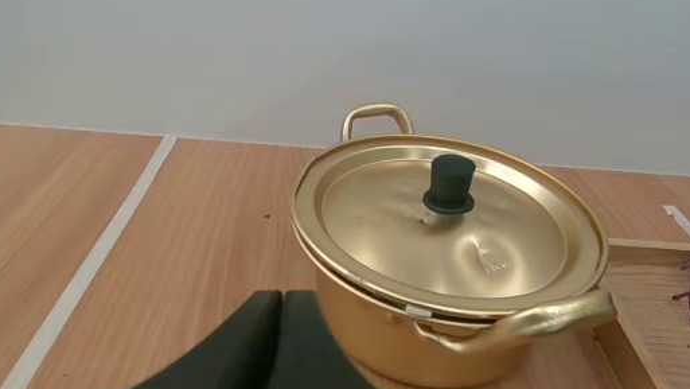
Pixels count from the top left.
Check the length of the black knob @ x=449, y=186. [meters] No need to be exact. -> 0.03
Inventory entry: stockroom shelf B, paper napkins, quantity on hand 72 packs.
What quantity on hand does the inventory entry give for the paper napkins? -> 72 packs
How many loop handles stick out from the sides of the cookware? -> Two handles.
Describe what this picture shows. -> A gold-coloured pot with a black-knobbed lid sits on a wood-grain table in front of a plain pale wall, with dark gripper fingers at the bottom and part of a wooden tray on the right.
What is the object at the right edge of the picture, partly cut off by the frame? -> It is a shallow wooden tray or box.
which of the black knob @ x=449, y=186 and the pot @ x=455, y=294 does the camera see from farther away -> black knob
